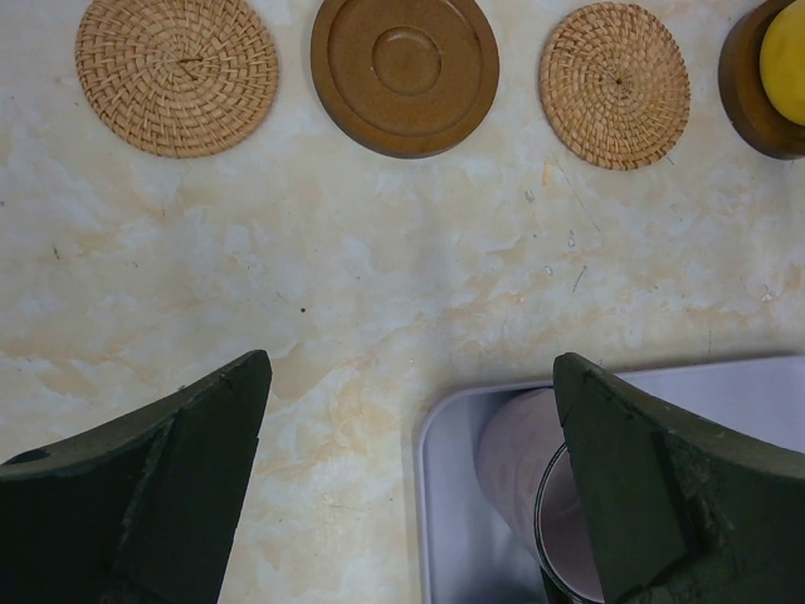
The side-to-side move that centers the gripper on the woven coaster seen at (613, 74) is 12.6cm right.
The straight-line distance between the gripper tips and the brown coaster seen at (406, 69) is 20.1cm.
